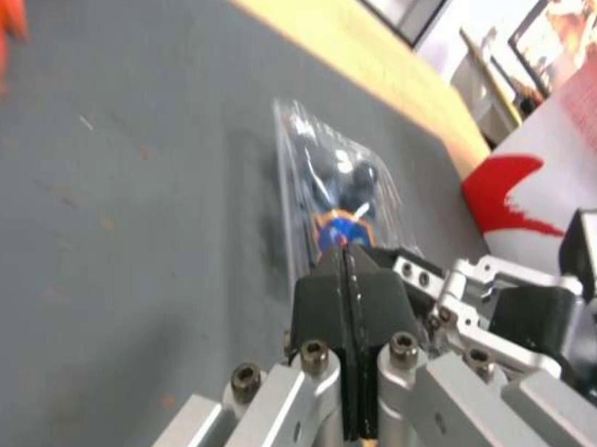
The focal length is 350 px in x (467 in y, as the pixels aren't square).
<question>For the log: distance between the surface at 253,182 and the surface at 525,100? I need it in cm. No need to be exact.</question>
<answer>My estimate is 159 centimeters.</answer>
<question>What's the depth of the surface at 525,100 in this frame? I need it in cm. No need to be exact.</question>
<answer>Roughly 143 centimeters from the viewpoint.</answer>
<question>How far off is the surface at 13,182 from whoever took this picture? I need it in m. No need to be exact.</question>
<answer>About 0.15 meters from the camera.</answer>
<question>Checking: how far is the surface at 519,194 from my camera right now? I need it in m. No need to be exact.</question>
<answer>0.41 meters, roughly.</answer>
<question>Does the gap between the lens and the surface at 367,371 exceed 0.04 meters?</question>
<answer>yes</answer>
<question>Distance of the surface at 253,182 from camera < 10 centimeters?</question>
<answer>no</answer>
